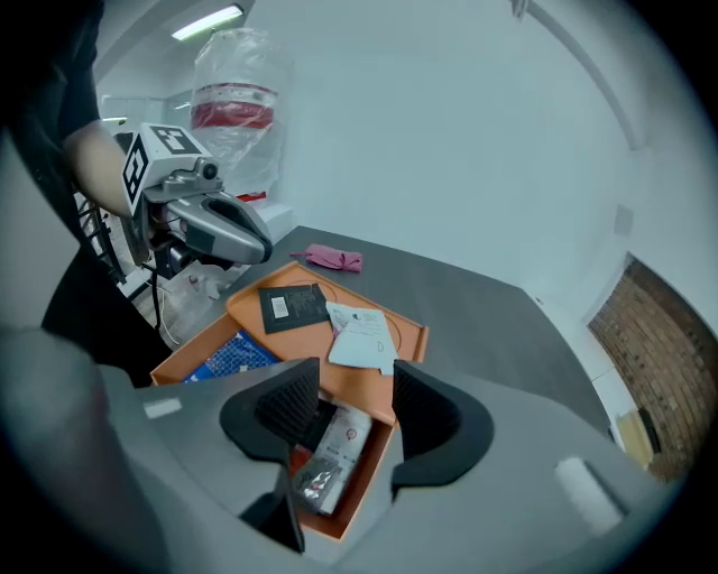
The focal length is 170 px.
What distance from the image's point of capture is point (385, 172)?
0.504 metres

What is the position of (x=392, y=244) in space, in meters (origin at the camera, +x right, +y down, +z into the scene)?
(0.134, -0.145, 0.656)

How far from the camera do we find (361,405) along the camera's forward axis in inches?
5.50

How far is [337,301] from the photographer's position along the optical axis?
24.5 cm

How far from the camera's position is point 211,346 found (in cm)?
17.2

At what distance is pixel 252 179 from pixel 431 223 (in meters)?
0.590

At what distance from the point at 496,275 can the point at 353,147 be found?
81.4cm

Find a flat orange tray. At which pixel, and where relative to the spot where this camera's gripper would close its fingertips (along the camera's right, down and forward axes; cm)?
(304, 344), offset (-5.2, 1.7, 7.1)

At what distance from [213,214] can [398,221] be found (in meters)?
0.577

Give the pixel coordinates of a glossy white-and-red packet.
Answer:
(346,438)

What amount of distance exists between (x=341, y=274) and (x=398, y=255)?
0.904 ft

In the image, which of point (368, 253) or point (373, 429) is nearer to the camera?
point (373, 429)

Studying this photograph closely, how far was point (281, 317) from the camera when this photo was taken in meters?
0.196

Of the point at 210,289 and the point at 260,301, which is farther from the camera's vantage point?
the point at 210,289

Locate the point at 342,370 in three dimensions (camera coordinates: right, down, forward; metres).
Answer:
(-0.016, 0.093, 0.164)

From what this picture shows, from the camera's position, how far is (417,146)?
443 mm

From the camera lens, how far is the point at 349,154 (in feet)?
1.574

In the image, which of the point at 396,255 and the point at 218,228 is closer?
the point at 218,228

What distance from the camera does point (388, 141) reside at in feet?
1.459
